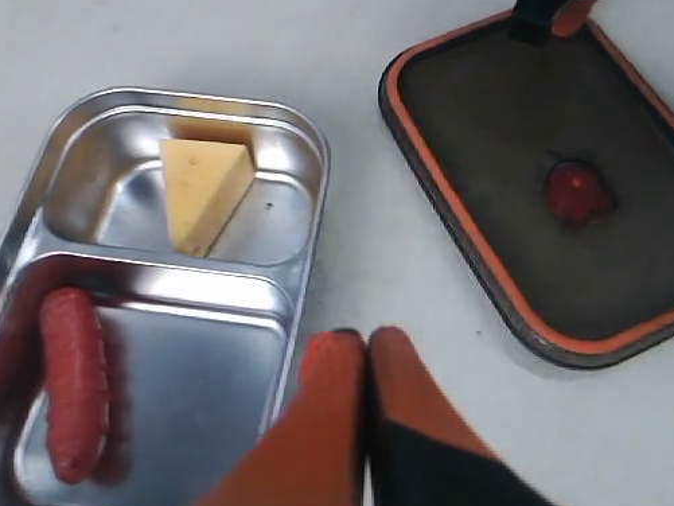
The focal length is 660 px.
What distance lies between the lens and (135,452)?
0.343 meters

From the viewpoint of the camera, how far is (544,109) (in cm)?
39.7

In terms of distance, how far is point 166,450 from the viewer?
34.2 cm

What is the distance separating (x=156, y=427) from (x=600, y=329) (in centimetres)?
23.3

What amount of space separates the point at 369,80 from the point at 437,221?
10.7 centimetres

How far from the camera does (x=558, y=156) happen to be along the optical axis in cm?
38.4

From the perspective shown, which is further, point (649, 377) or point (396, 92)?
point (396, 92)

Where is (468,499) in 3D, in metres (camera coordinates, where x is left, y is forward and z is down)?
(-0.013, 0.069, 0.025)

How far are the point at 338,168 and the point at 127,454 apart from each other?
0.190 metres

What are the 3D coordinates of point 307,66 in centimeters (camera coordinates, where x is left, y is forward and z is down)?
(1.9, 42.4, -12.1)

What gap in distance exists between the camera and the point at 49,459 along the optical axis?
342 mm

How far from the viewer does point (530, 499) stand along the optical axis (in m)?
0.070

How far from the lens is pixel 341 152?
1.310 ft

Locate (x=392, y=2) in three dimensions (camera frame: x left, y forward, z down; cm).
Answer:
(-3.7, 43.6, -16.9)

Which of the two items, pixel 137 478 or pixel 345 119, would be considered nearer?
pixel 137 478

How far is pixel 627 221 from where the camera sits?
1.204 feet

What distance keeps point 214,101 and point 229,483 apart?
0.305 meters

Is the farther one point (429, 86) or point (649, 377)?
point (429, 86)

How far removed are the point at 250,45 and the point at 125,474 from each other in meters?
0.267

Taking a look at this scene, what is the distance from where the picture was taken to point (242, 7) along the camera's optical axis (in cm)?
44.4

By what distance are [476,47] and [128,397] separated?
0.293 meters
